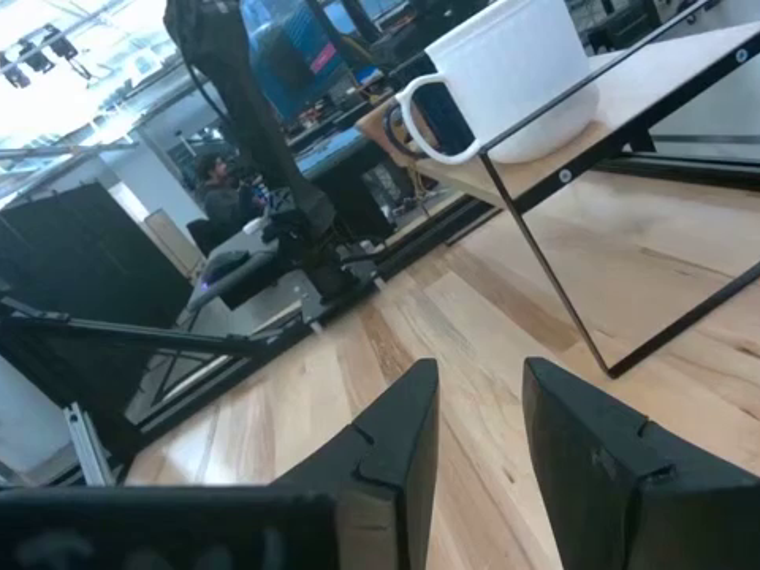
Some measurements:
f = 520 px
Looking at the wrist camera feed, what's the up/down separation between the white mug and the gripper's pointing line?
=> Up by 0.075 meters.
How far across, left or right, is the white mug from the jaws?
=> Right by 0.034 meters.
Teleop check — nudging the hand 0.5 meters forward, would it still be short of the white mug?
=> No.
